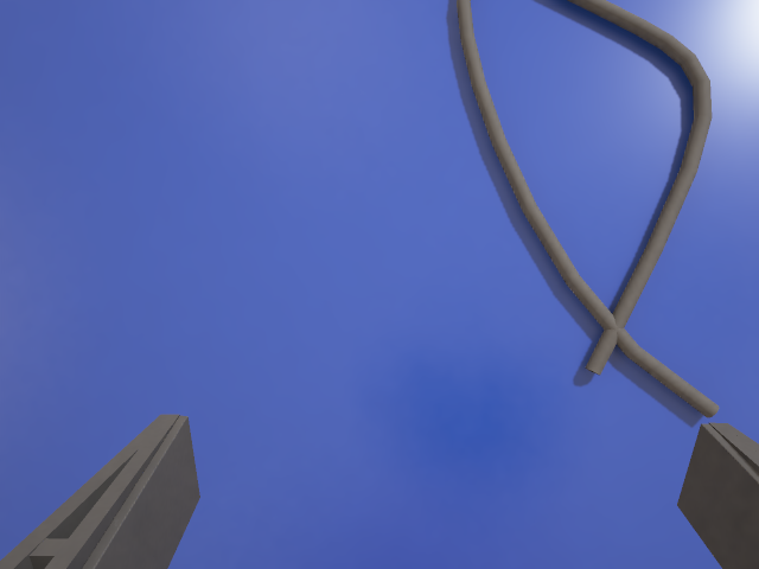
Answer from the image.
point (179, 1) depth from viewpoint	22.8 centimetres
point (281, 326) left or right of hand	left
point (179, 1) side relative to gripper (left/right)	left
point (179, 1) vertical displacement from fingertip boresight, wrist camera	9.6 centimetres up
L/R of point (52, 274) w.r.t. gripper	left
